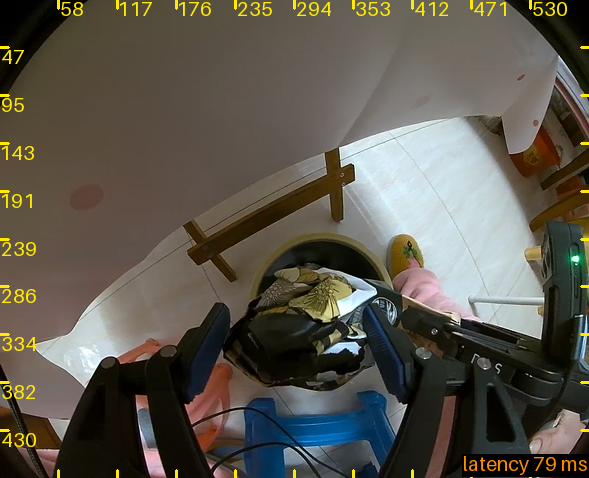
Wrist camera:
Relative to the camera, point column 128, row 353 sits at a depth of 371 millimeters.
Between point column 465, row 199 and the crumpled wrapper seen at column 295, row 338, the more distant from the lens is point column 465, row 199.
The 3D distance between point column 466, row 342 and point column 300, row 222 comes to 548 millimeters.
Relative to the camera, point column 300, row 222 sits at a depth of 611 millimeters.
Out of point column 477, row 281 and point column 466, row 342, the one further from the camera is point column 477, row 281.
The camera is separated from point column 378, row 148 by 676 millimeters.
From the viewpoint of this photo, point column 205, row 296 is 561 millimeters away.
